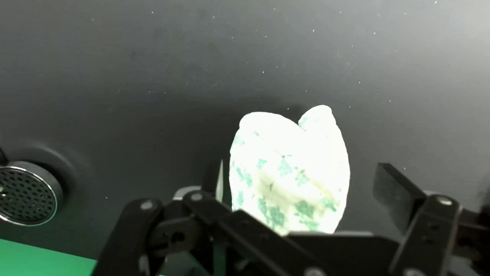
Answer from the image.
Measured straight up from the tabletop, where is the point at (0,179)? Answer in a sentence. It's 27 millimeters up.
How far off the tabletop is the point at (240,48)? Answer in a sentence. It's 0 millimeters up.
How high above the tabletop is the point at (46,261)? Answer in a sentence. Its height is 17 millimeters.
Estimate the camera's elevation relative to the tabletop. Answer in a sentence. The camera is at 333 millimeters.
